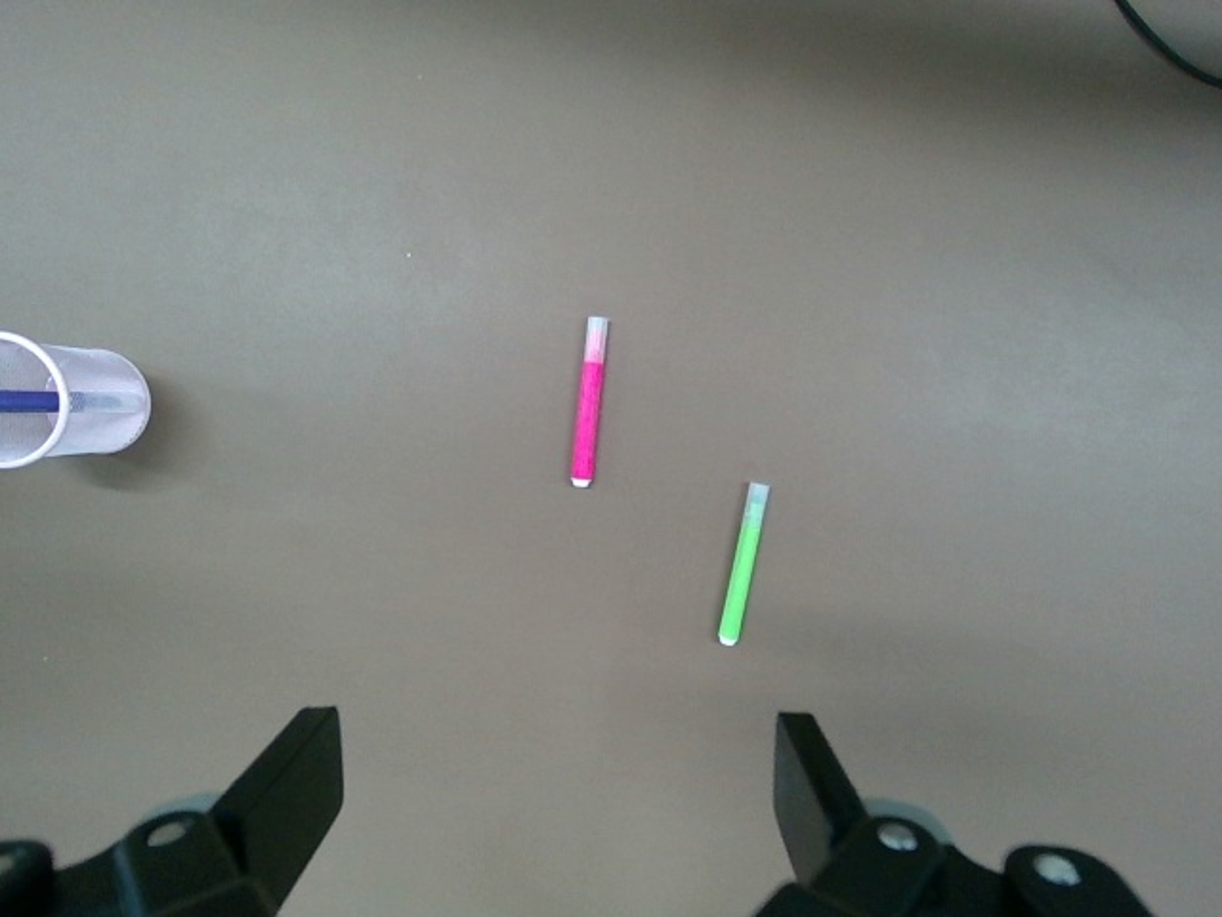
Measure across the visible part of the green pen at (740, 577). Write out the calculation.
True size: about 13.3 cm
Endpoints: (727, 645), (759, 484)
Size in the image = sqrt((759 - 727)^2 + (645 - 484)^2) = 164 px
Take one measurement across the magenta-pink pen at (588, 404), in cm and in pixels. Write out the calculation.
True size: about 13.1 cm
Endpoints: (581, 486), (597, 318)
Size in the image = sqrt((597 - 581)^2 + (486 - 318)^2) = 169 px
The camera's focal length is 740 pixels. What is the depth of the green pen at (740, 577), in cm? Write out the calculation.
Depth = focal length * true size / size in the image = 740 * 13.3 / 164 = 60.0 cm
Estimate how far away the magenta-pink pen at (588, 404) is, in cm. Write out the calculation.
Depth = focal length * true size / size in the image = 740 * 13.1 / 169 = 57.4 cm
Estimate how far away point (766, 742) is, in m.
0.61
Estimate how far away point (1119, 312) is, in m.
0.59
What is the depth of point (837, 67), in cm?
57.1
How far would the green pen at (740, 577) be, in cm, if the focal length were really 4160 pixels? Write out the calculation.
Depth = focal length * true size / size in the image = 4160 * 13.3 / 164 = 337.4 cm
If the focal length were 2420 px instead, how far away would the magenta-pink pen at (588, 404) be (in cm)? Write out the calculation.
Depth = focal length * true size / size in the image = 2420 * 13.1 / 169 = 187.6 cm
